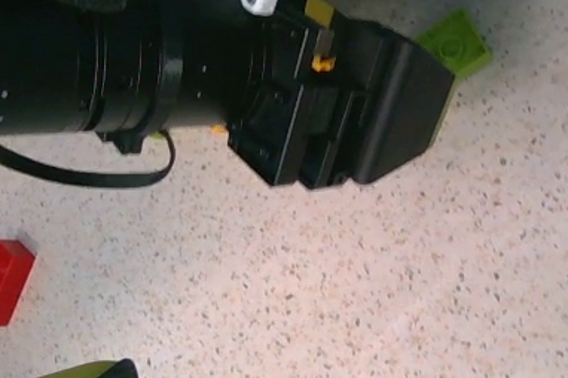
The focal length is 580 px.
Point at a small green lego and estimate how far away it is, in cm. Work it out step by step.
Position in the image: (451, 40)
Endpoints: (438, 23), (474, 72)
Size in the image = √((474 - 438)² + (72 - 23)²) = 61 px
Physical size ≈ 3.4 cm
Depth = focal length · physical size / size in the image = 580 · 3.4 / 61 = 32.3 cm
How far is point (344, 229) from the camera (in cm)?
33.4
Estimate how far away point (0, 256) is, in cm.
45.8
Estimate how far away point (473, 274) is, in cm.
29.5
